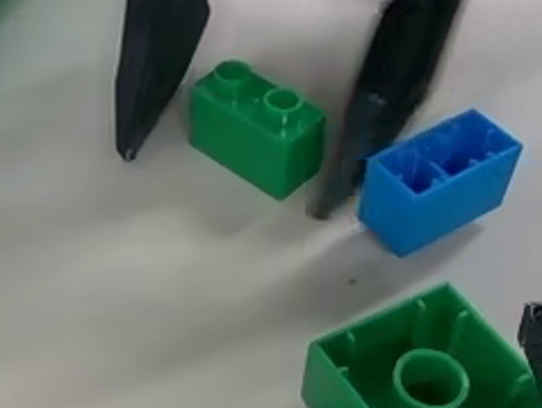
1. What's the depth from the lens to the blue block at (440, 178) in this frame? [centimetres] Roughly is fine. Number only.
20
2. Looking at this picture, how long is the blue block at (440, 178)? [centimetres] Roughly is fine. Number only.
4
